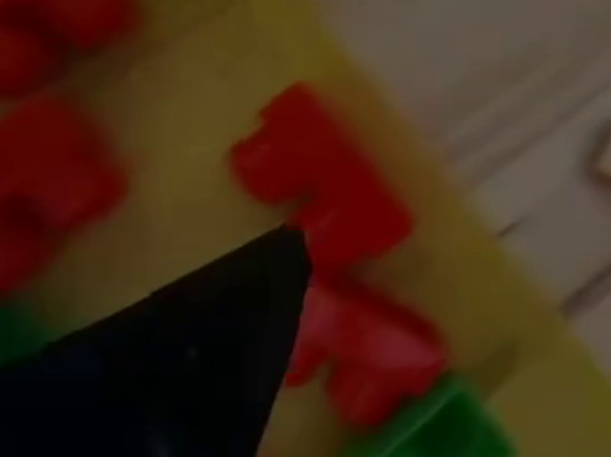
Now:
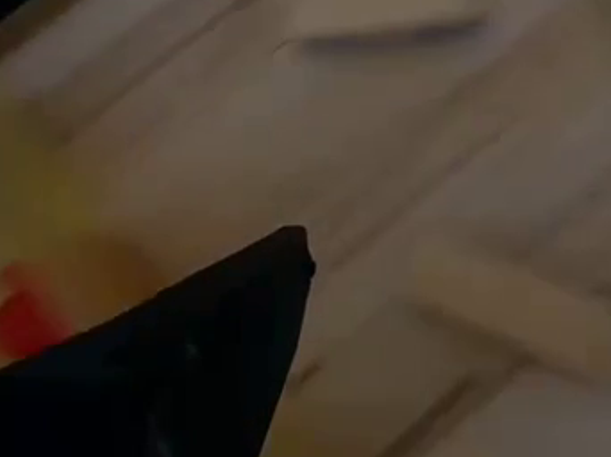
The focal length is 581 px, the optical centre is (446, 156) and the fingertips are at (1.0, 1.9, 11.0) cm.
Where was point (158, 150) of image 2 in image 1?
[372, 8]
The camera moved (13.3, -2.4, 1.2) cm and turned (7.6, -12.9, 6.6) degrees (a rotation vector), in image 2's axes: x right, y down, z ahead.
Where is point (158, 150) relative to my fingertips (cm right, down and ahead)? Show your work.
Same point in image 1: (372, 8)
Lens distortion: small
Without the rotation = (372, 8) rotated by (-7.6, 12.9, -6.6) degrees = (492, 90)
Parallax in x = 492 - 158 = 334 px
Pixels from centre = 492 - 446 = 46 px
Depth = (focal length · move right - pixels from centre · move ahead) / parallax = (581 · 13.3 - 46 · 1.2) / 334 = (7727.3 - 55.2) / 334 = 7672.1 / 334 = 23.0 cm
Right of the camera = (x - centre x) · depth / focal length = (158 - 446) · 23.0 / 581 = -11.4 cm
Down from the camera = (y - centre y) · depth / focal length = (150 - 156) · 23.0 / 581 = -0.2 cm
From the fingertips = (right, down, depth) - fingertips = (-11.4, -0.2, 23.0) - (1.0, 1.9, 11.0) = (-12.4, -2.1, 12.0) cm
Between the fingers? no
